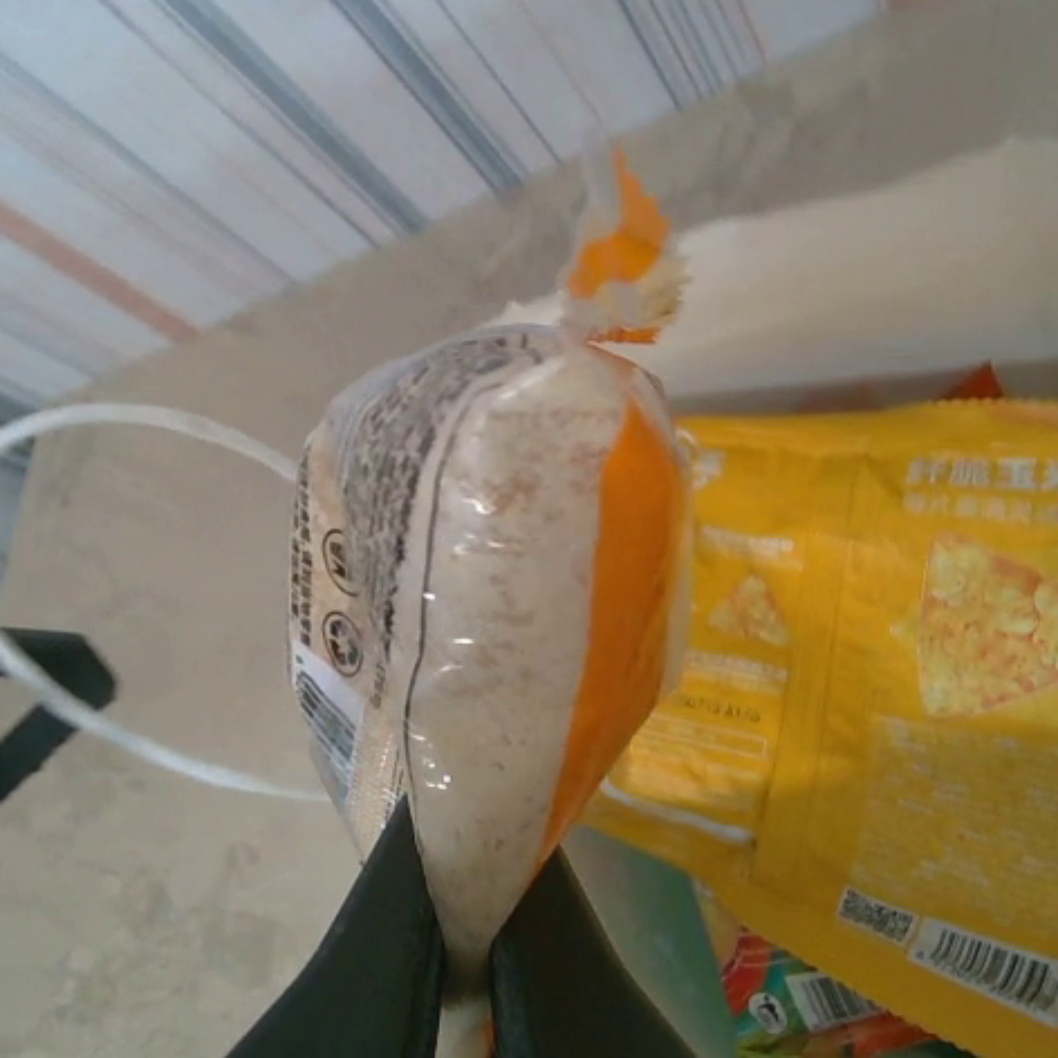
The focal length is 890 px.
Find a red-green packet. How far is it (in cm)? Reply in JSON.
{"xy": [821, 1009], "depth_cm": 22.6}
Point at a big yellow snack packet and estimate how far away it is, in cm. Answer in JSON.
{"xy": [888, 673], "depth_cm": 21.6}
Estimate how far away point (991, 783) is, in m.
0.199
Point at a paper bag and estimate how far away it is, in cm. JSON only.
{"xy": [866, 270], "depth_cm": 20.1}
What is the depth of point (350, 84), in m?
0.555
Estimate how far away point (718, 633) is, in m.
0.229
